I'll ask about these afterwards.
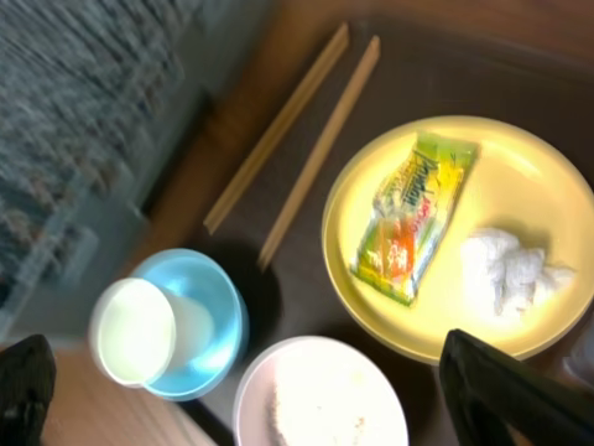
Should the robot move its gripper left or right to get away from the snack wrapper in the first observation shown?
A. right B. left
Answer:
B
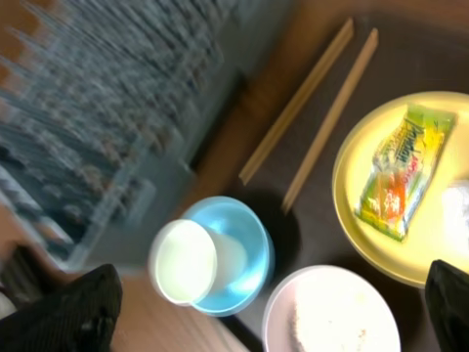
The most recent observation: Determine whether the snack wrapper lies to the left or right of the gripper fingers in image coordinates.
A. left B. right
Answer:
B
